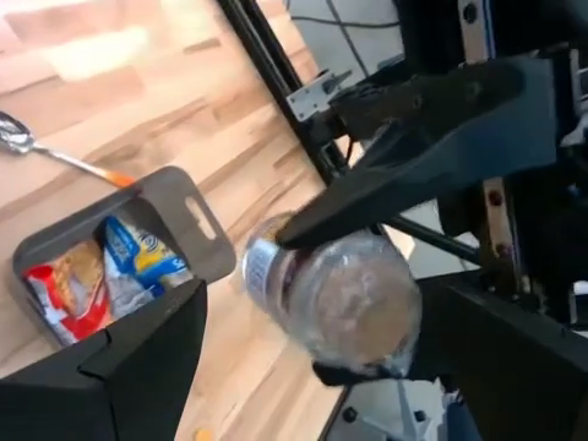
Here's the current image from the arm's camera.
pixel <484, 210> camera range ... 143 mm
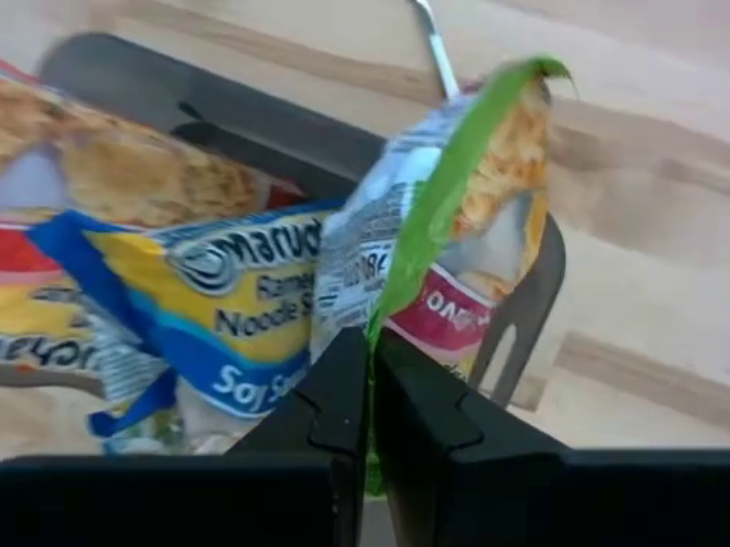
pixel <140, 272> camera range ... 137 mm
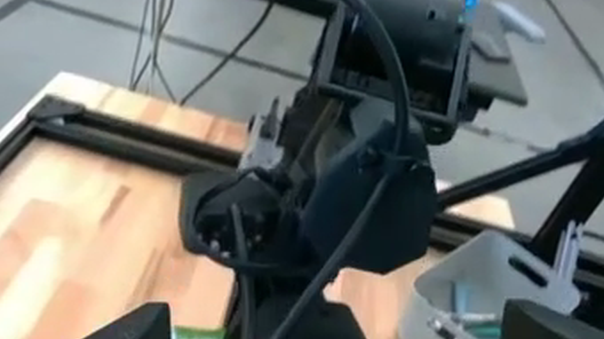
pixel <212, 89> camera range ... 2752 mm
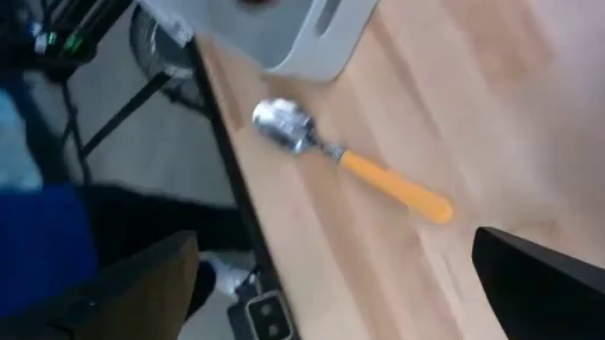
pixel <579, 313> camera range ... 69 mm
